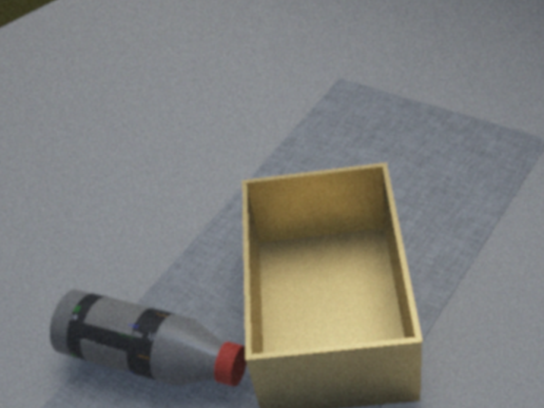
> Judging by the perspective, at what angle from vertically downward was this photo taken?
45°
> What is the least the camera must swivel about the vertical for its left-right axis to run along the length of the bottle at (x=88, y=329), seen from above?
21°
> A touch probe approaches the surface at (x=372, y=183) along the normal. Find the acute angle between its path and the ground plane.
0°
